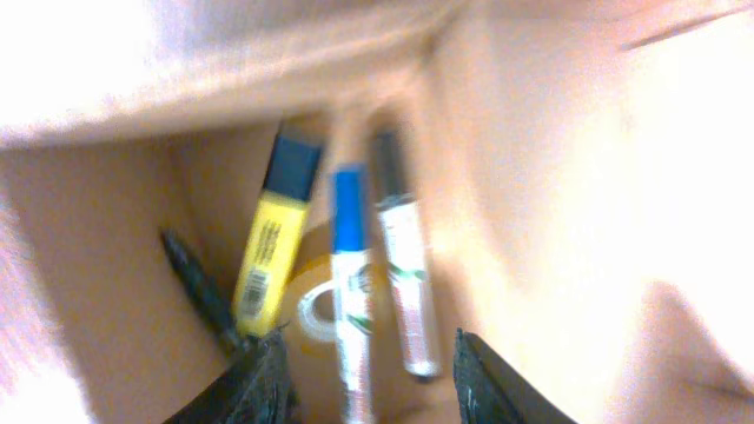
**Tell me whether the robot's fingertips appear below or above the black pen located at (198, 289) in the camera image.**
below

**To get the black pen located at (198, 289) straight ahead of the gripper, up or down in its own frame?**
down

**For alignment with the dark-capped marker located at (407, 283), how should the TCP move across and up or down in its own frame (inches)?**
right by 0.7 in; down by 2.0 in

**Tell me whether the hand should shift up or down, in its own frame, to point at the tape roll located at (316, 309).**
down

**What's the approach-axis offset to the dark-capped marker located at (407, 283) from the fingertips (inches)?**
4.0 in

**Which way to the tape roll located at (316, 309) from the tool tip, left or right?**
left

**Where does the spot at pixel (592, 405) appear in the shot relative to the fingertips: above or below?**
below

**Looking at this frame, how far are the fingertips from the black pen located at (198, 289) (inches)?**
5.1 in

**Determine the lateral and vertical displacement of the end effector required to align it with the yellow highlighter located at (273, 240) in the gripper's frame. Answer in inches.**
left by 2.1 in; down by 1.0 in

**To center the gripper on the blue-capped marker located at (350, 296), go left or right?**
left

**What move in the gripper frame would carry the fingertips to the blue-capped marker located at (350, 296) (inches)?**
left by 0.5 in; down by 1.9 in; forward by 3.4 in

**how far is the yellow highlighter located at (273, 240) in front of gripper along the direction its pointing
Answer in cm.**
10.2 cm

